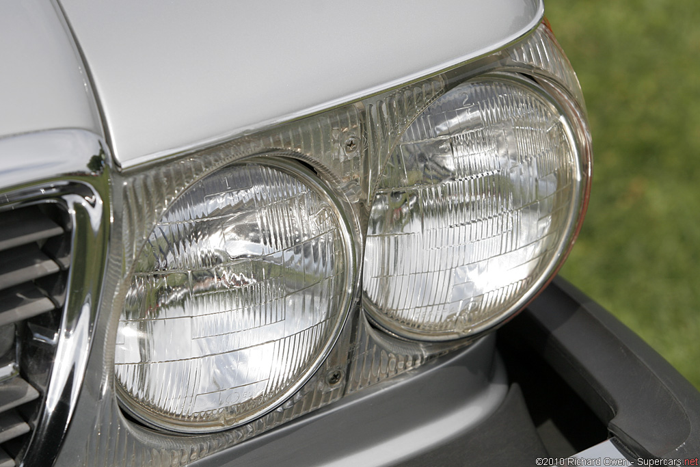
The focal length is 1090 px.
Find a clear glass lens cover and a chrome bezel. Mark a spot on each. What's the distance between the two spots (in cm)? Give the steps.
Clear glass lens cover: at (232, 298), depth ≈ 55.5 cm
Chrome bezel: at (563, 238), depth ≈ 65.0 cm
Difference across the image ≈ 19.0 cm
Depth difference = 65.0 - 55.5 = 9.5 cm
Straight-line distance = √(difference across the image² + depth difference²) = √(19.0² + 9.5²) = 21.2 cm
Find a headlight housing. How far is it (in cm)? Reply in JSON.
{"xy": [366, 197], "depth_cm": 57.1}
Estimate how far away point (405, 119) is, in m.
0.564
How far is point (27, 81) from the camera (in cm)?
49.1
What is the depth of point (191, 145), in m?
0.506
